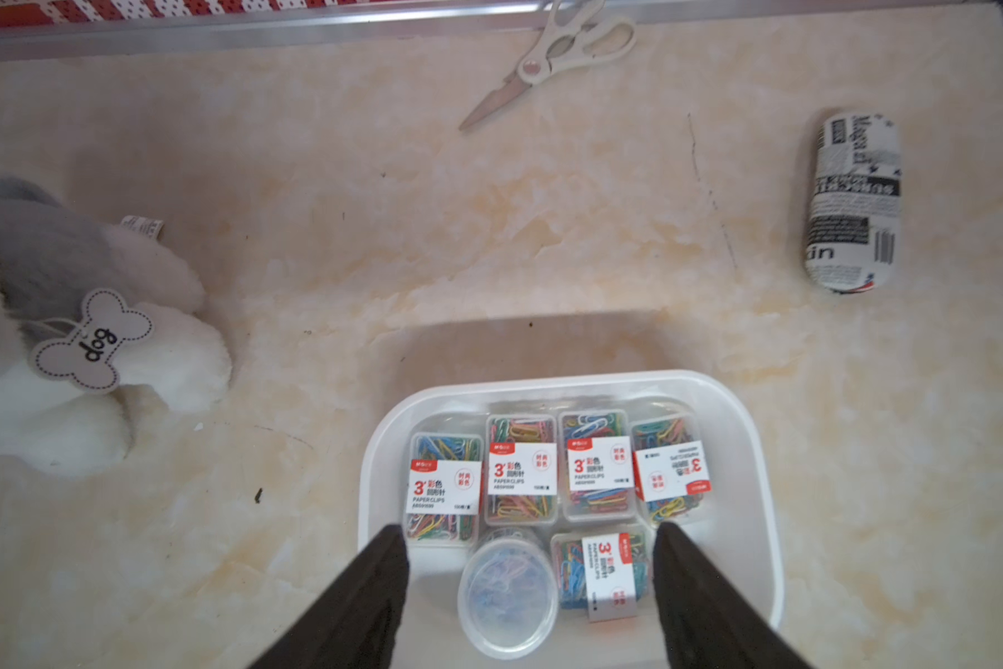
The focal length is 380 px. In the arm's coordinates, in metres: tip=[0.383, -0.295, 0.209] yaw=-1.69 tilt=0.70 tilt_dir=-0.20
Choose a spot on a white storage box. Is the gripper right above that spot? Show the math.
White storage box: pixel (731, 526)
Where the gripper would land: (510, 467)
Offset right in the image ≈ 0.151 m
Offset up in the image ≈ -0.036 m
Image right, in the arm's axes = (cos(yaw), sin(yaw)) = (cos(-1.69), sin(-1.69)) = (-0.119, -0.993)
Image up, in the arm's axes = (-sin(yaw), cos(yaw)) = (0.993, -0.119)
Move = offset right × image right + offset up × image up = 0.151 × (-0.119, -0.993) + (-0.036) × (0.993, -0.119) = (-0.054, -0.146) m
Goal = tip + move = (0.383, -0.295) + (-0.054, -0.146) = (0.329, -0.441) m
Length of the move = √((-0.054)² + (-0.146)²) = 0.156 m
Lined up (within 0.02 m)? 0.156 ≥ 0.02, so no
